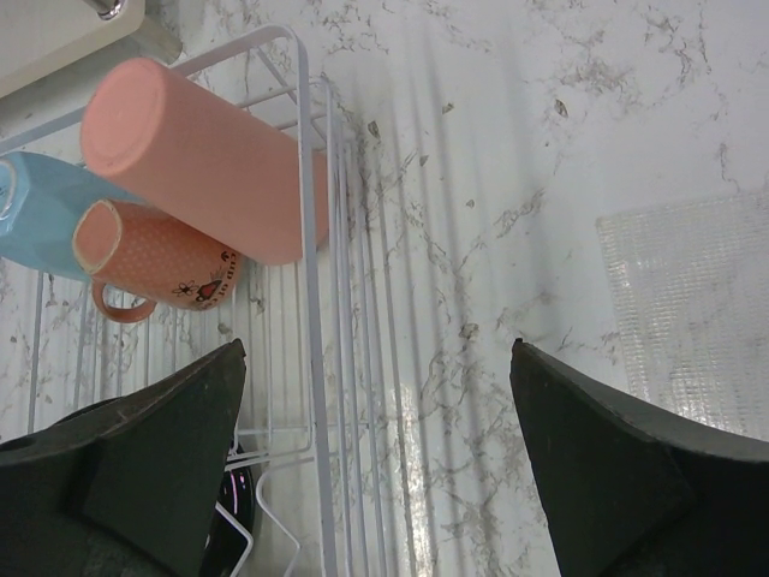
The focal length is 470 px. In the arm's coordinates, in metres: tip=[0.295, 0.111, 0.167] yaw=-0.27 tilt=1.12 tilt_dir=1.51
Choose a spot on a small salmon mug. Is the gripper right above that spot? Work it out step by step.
Small salmon mug: pixel (132, 247)
Going straight down, the gripper lands at: (478, 370)
Gap right in the image ≈ -0.173 m
Gap up in the image ≈ 0.070 m
Image right, in the arm's axes = (cos(yaw), sin(yaw)) = (cos(-0.27), sin(-0.27)) = (0.964, -0.267)
Image up, in the arm's axes = (-sin(yaw), cos(yaw)) = (0.267, 0.964)
Move = gap right · image right + gap up · image up = -0.173 · (0.964, -0.267) + 0.070 · (0.267, 0.964) = (-0.148, 0.114) m
New position = tip + move = (0.295, 0.111) + (-0.148, 0.114) = (0.147, 0.225) m
Length of the move = √((-0.148)² + 0.114²) = 0.187 m
Lined up (within 0.02 m)? 0.187 ≥ 0.02, so no
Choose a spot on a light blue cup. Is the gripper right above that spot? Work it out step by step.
Light blue cup: pixel (46, 192)
Going straight down, the gripper lands at: (478, 370)
Gap right in the image ≈ -0.229 m
Gap up in the image ≈ 0.107 m
Image right, in the arm's axes = (cos(yaw), sin(yaw)) = (cos(-0.27), sin(-0.27)) = (0.964, -0.267)
Image up, in the arm's axes = (-sin(yaw), cos(yaw)) = (0.267, 0.964)
Move = gap right · image right + gap up · image up = -0.229 · (0.964, -0.267) + 0.107 · (0.267, 0.964) = (-0.192, 0.164) m
New position = tip + move = (0.295, 0.111) + (-0.192, 0.164) = (0.103, 0.275) m
Length of the move = √((-0.192)² + 0.164²) = 0.253 m
Lined up (within 0.02 m)? 0.253 ≥ 0.02, so no
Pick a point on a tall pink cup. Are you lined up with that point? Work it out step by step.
Tall pink cup: pixel (161, 137)
Going straight down, the gripper lands at: (478, 370)
Gap right in the image ≈ -0.103 m
Gap up in the image ≈ 0.099 m
Image right, in the arm's axes = (cos(yaw), sin(yaw)) = (cos(-0.27), sin(-0.27)) = (0.964, -0.267)
Image up, in the arm's axes = (-sin(yaw), cos(yaw)) = (0.267, 0.964)
Move = gap right · image right + gap up · image up = -0.103 · (0.964, -0.267) + 0.099 · (0.267, 0.964) = (-0.073, 0.123) m
New position = tip + move = (0.295, 0.111) + (-0.073, 0.123) = (0.222, 0.234) m
Length of the move = √((-0.073)² + 0.123²) = 0.143 m
Lined up (within 0.02 m)? 0.143 ≥ 0.02, so no
